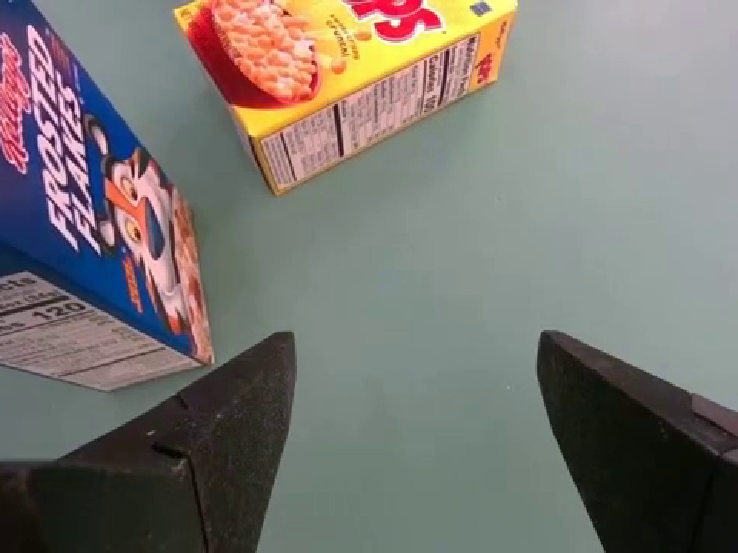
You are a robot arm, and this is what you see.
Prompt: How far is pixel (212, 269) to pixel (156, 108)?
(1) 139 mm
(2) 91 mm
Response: (2)

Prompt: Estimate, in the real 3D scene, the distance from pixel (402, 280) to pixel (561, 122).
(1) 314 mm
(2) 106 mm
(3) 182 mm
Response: (2)

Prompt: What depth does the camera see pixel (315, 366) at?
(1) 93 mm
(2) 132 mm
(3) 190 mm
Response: (3)

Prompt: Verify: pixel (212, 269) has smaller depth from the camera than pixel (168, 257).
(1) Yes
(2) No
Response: (2)

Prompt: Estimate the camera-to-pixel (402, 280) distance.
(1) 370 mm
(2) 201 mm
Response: (2)

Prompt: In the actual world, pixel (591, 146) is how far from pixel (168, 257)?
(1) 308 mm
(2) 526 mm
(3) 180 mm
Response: (3)

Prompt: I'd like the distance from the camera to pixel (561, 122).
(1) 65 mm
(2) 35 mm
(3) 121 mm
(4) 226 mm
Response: (4)

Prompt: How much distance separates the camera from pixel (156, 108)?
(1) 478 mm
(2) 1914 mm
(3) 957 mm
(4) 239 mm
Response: (4)

